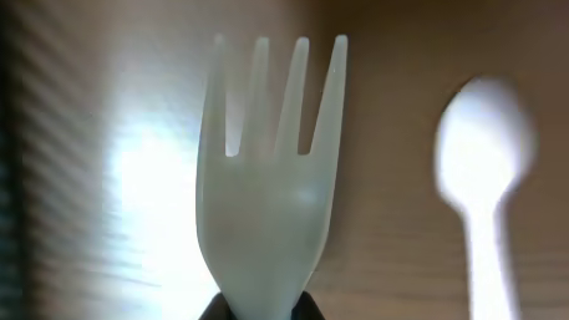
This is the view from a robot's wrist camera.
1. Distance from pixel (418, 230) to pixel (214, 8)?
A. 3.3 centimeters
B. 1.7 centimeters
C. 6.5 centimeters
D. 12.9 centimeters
D
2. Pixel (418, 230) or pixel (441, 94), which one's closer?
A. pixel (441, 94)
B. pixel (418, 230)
A
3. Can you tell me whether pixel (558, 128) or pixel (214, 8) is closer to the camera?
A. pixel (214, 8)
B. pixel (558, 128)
A
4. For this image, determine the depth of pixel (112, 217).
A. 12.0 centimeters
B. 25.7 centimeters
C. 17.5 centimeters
C
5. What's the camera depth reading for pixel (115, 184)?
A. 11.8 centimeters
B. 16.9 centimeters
B
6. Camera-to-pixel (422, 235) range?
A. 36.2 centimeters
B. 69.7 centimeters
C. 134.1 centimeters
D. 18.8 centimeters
D
